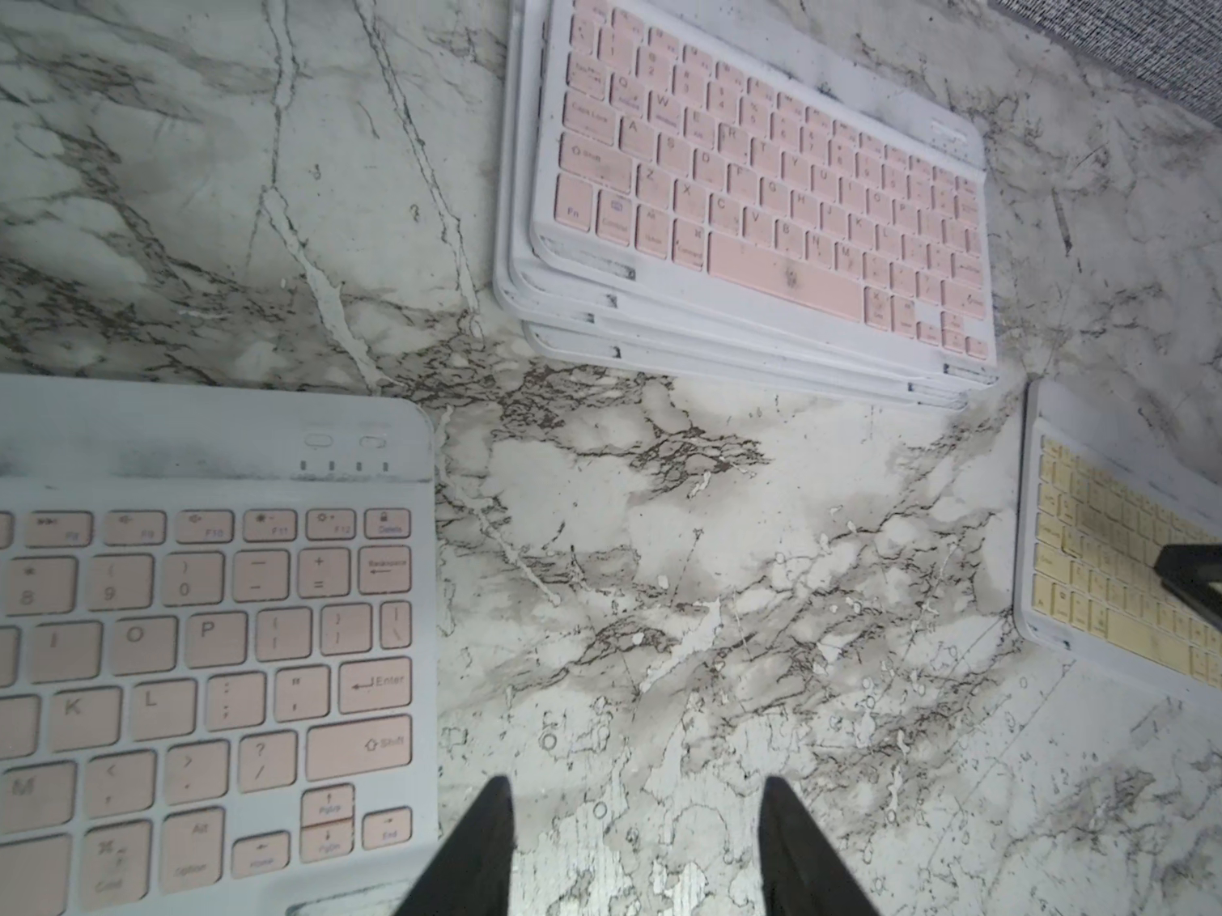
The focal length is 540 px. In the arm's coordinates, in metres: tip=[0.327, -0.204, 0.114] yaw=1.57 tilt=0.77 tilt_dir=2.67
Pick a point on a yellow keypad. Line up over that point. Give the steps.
Yellow keypad: pixel (1104, 531)
Going straight down, the gripper lands at: (510, 708)
Offset right in the picture: about 0.350 m
Offset up in the picture: about 0.073 m
Picture right, in the arm's axes = (cos(yaw), sin(yaw)) = (cos(1.57), sin(1.57)) = (0.001, 1.000)
Picture up, in the arm's axes = (-sin(yaw), cos(yaw)) = (-1.000, 0.001)
Move = offset right * picture right + offset up * picture up = 0.350 * (0.001, 1.000) + 0.073 * (-1.000, 0.001) = (-0.073, 0.350) m
Goal = tip + move = (0.327, -0.204) + (-0.073, 0.350) = (0.254, 0.146) m
Length of the move = sqrt((-0.073)^2 + 0.350^2) = 0.358 m
Lined up already (within 0.02 m)? 0.358 >= 0.02, so no
